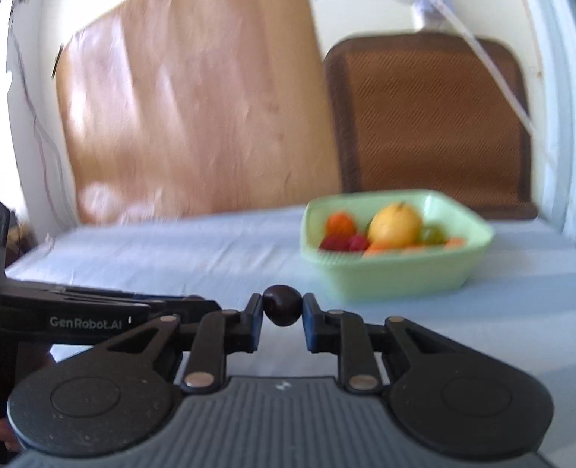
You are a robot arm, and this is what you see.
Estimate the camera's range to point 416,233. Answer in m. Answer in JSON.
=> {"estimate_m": 0.247}
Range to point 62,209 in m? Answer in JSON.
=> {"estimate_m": 0.684}
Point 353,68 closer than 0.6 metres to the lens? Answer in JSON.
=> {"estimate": true}
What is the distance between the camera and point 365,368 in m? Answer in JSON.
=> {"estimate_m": 0.061}
